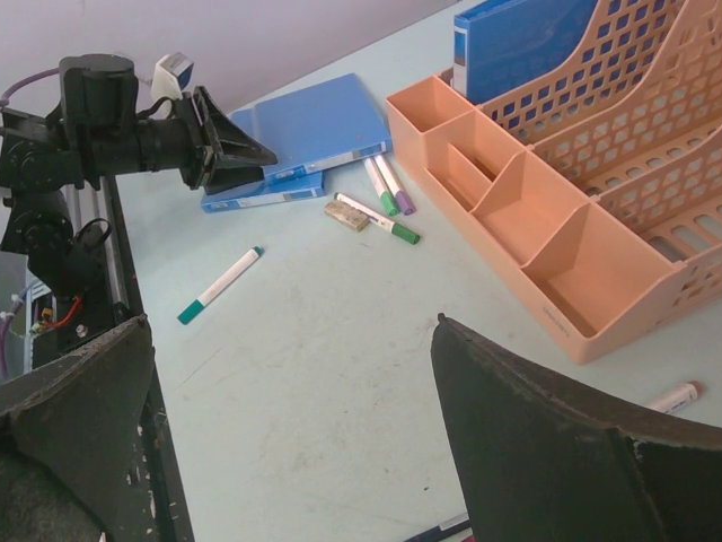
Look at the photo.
1. Which way would a fan aimed from the green marker at pixel (382,192) at the teal cap at pixel (194,309) push the air, left or right as seen by the camera?
Left.
2. If someone looked at this image through the back of the sheet, on which side of the green marker at pixel (382,192) would they see the teal cap at pixel (194,309), left or right?
Right.
3. Sweeping your eyes across from the right edge, would the white marker at pixel (247,260) be seen before or after the midpoint?
After.
